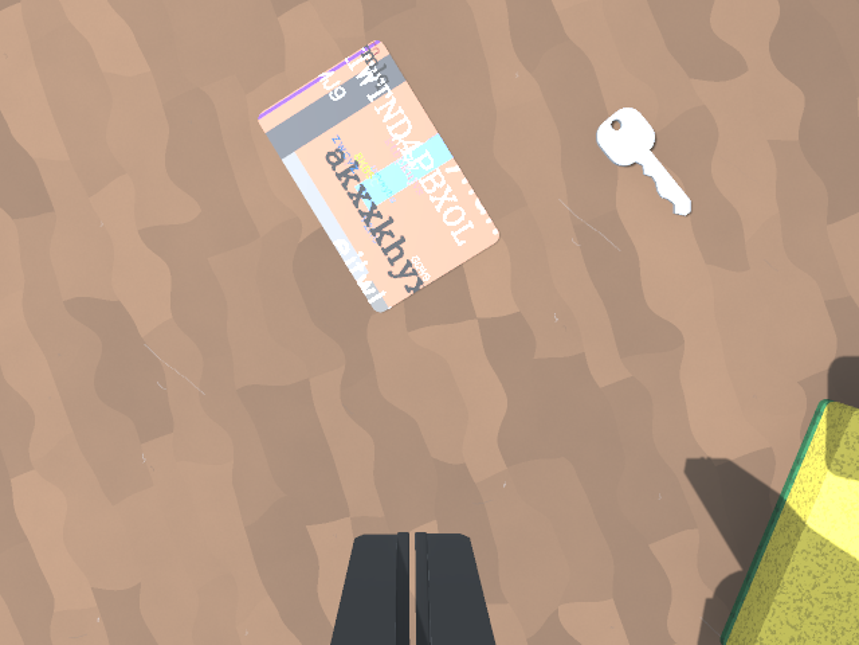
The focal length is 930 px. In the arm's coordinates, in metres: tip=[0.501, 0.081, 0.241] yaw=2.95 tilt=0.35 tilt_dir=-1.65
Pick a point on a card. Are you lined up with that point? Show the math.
Card: pixel (379, 176)
Where the gripper would land: (434, 367)
Error right in the image ≈ -0.021 m
Error up in the image ≈ 0.070 m
Image right, in the arm's axes = (cos(yaw), sin(yaw)) = (cos(2.95), sin(2.95)) = (-0.982, 0.190)
Image up, in the arm's axes = (-sin(yaw), cos(yaw)) = (-0.190, -0.982)
Move = error right · image right + error up · image up = -0.021 · (-0.982, 0.190) + 0.070 · (-0.190, -0.982) = (0.007, -0.073) m
Target = tip + move = (0.501, 0.081) + (0.007, -0.073) = (0.508, 0.008) m
Length of the move = √(0.007² + (-0.073)²) = 0.073 m
Lined up (within 0.02 m)? 0.073 ≥ 0.02, so no
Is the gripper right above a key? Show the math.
Key: pixel (638, 151)
Where the gripper would land: (434, 367)
Error right in the image ≈ 0.073 m
Error up in the image ≈ 0.078 m
Image right, in the arm's axes = (cos(yaw), sin(yaw)) = (cos(2.95), sin(2.95)) = (-0.982, 0.190)
Image up, in the arm's axes = (-sin(yaw), cos(yaw)) = (-0.190, -0.982)
Move = error right · image right + error up · image up = 0.073 · (-0.982, 0.190) + 0.078 · (-0.190, -0.982) = (-0.087, -0.063) m
Target = tip + move = (0.501, 0.081) + (-0.087, -0.063) = (0.414, 0.018) m
Length of the move = √((-0.087)² + (-0.063)²) = 0.107 m
Lined up (within 0.02 m)? 0.107 ≥ 0.02, so no
